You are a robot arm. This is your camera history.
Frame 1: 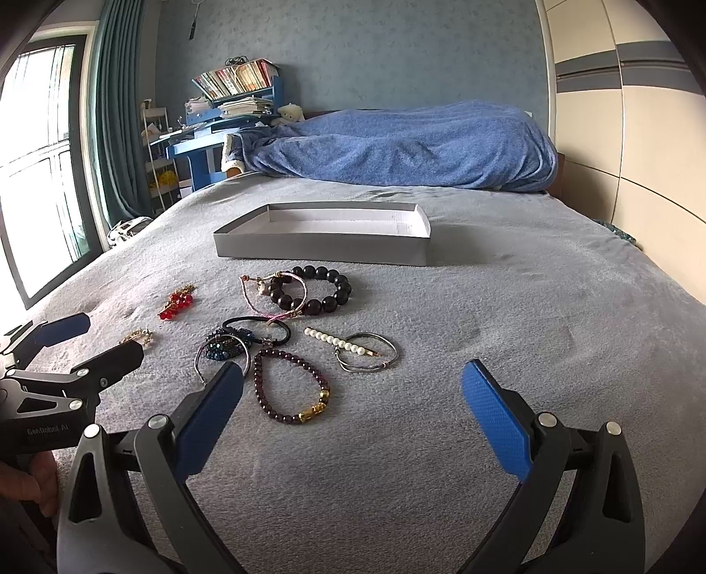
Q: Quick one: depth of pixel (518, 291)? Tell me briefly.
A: Depth: 26.5 cm.
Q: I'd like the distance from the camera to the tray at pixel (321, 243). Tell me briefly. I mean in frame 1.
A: It's roughly 32.4 cm from the lens.
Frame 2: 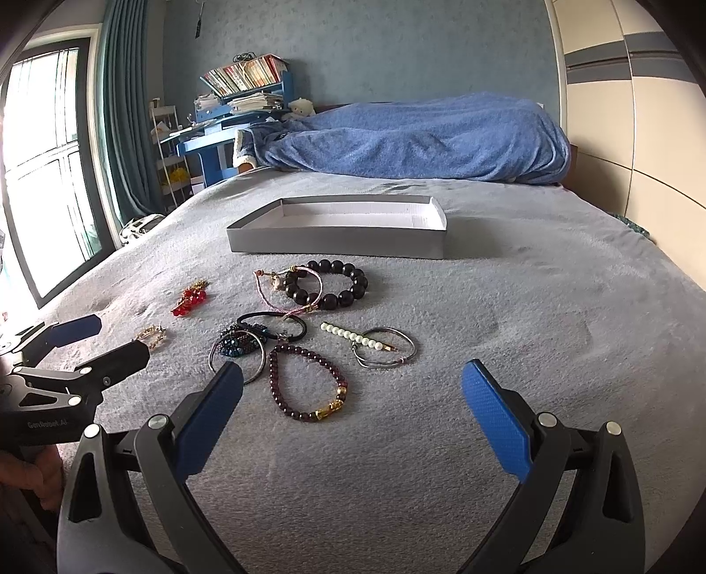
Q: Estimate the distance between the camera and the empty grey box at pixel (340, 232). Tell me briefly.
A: It's roughly 31.4 cm from the lens.
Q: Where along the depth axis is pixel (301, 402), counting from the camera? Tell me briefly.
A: Somewhere near 16.0 cm.
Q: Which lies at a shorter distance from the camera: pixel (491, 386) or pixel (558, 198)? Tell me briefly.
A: The nearer one is pixel (491, 386).
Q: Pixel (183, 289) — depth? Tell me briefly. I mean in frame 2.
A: Roughly 29.8 cm.
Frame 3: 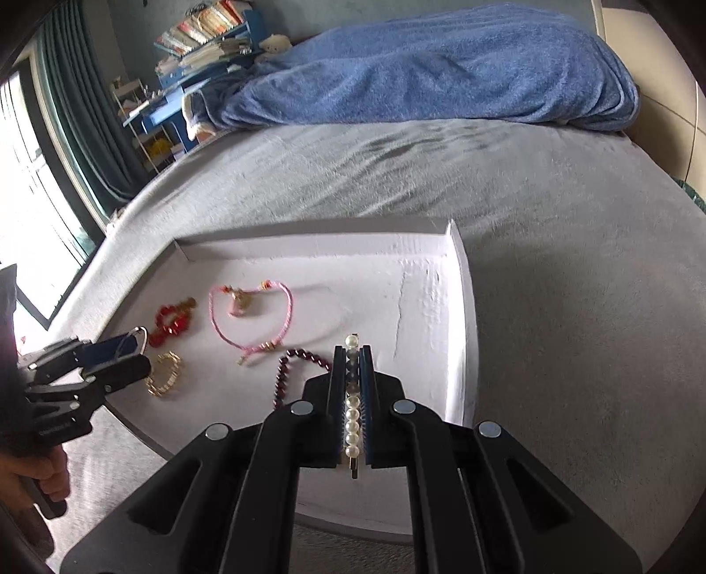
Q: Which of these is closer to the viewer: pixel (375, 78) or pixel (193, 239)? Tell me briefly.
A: Pixel (193, 239) is in front.
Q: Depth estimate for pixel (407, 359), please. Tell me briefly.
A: It's 15.3 cm away.
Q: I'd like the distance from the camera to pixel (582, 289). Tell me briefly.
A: 15.1 cm from the camera.
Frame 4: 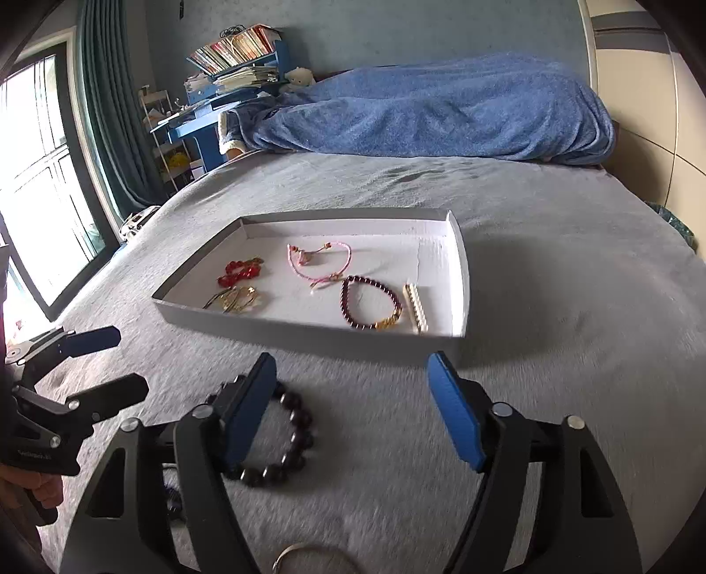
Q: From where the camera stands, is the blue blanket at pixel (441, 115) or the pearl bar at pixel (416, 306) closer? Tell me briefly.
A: That's the pearl bar.
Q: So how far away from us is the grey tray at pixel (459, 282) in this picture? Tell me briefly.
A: Its depth is about 20.9 cm.
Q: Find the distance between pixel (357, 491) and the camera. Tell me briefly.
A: Somewhere near 12.2 cm.
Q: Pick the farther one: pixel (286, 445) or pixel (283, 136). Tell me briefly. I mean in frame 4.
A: Pixel (283, 136) lies farther out.
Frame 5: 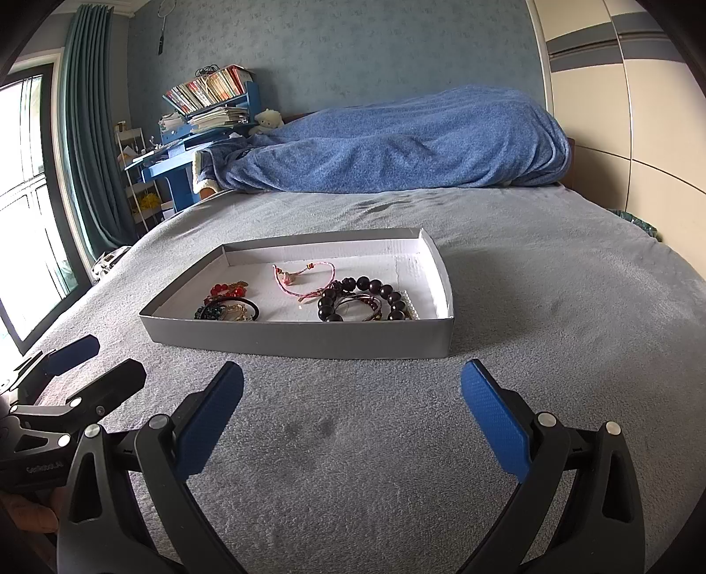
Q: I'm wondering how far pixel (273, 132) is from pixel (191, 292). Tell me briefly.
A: They're about 112.5 cm apart.
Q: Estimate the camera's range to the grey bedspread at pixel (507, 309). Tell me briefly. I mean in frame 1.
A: Somewhere near 23.9 cm.
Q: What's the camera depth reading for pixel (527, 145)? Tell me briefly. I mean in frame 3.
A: 33.7 cm, roughly.
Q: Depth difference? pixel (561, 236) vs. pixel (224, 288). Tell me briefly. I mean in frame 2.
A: Depth difference is 8.0 cm.
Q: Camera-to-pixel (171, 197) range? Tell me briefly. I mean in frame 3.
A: Maybe 47.9 cm.
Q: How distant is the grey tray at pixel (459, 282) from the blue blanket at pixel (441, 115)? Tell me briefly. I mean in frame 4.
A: ~70.5 cm
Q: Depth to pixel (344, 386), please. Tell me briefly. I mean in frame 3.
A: It's roughly 9.3 cm from the lens.
